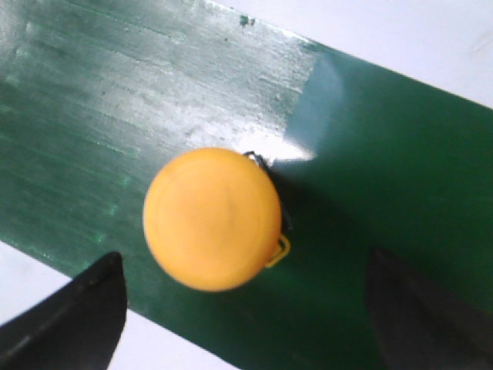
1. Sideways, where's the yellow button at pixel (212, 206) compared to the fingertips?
1.2 cm left
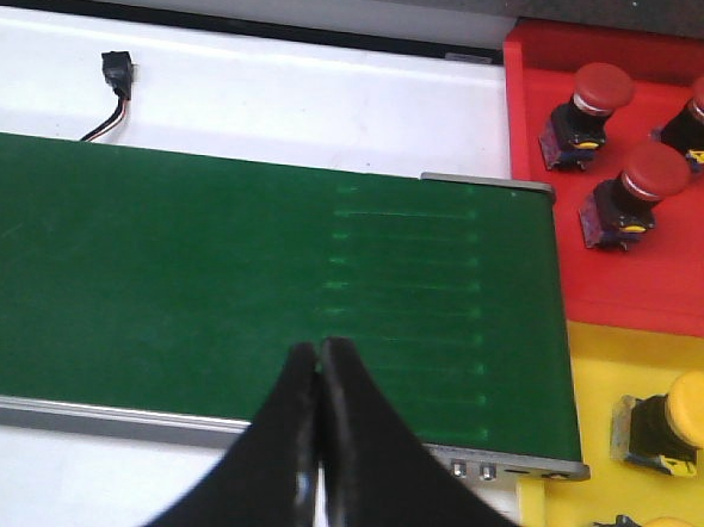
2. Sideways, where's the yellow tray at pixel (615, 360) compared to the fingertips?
17.5 cm right
